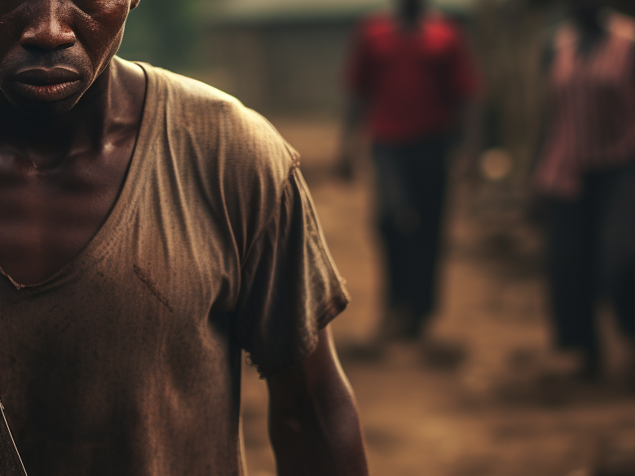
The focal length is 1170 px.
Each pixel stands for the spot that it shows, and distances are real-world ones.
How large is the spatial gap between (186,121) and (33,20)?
246 mm

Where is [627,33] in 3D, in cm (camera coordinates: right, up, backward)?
(152, 101, -586)

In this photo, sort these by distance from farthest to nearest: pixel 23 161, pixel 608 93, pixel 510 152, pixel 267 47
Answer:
pixel 267 47 > pixel 510 152 > pixel 608 93 > pixel 23 161

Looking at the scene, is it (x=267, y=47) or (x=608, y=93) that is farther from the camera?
(x=267, y=47)

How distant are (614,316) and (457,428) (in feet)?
6.29

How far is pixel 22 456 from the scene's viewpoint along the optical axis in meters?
1.38

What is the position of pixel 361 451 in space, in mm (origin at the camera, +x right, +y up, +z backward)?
(58, -285, -1570)

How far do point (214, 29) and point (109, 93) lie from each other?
3130 cm

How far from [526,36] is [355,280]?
1026 cm

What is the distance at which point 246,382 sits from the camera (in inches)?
266

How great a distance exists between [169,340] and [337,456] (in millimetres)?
303

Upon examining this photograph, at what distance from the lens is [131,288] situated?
4.51 feet

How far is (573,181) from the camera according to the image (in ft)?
19.6

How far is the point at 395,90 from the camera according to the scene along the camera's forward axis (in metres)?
6.64

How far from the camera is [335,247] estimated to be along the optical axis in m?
11.6

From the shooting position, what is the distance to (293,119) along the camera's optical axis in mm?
28100

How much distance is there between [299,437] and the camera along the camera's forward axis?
1565 millimetres

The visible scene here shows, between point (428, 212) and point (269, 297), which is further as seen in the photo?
point (428, 212)

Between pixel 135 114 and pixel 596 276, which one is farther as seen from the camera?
pixel 596 276

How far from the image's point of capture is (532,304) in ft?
28.0

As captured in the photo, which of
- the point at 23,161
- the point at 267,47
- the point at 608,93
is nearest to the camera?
the point at 23,161

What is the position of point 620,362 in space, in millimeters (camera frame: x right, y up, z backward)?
(1647, -676, -6521)

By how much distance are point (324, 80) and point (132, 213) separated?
89.3 ft
